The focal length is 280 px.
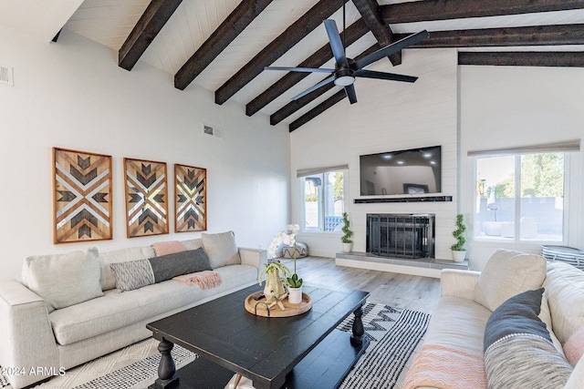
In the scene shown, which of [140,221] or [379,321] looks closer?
[379,321]

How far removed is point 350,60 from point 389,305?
2.96m

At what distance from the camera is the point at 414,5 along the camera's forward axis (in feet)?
11.8

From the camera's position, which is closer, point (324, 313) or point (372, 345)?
point (324, 313)

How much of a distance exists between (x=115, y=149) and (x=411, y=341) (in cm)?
405

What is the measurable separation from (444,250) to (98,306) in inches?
193

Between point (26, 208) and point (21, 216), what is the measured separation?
0.09 m

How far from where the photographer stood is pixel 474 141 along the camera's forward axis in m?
4.72

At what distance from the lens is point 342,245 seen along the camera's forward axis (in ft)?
19.9

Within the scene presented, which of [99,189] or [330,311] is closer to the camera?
[330,311]

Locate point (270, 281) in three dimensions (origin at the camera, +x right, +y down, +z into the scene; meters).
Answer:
(-0.16, 0.67, 2.13)

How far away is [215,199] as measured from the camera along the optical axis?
16.4 ft

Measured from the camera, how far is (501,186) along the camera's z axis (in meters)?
4.62

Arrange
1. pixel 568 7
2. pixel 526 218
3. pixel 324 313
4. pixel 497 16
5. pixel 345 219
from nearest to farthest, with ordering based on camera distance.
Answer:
pixel 324 313, pixel 568 7, pixel 497 16, pixel 526 218, pixel 345 219

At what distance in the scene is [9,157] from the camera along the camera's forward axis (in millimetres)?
2838

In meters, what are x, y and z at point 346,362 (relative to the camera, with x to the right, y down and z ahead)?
(0.41, 1.27, 2.11)

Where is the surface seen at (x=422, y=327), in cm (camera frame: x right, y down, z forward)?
(131, 133, 279)

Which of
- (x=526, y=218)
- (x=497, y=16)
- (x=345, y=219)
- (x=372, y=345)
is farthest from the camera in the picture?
(x=345, y=219)

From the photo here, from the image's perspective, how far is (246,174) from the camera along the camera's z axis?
5.65m

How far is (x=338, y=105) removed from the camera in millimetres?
6273

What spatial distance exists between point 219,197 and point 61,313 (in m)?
3.07

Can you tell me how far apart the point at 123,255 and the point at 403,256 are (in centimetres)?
436

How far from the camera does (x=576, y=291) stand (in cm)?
146
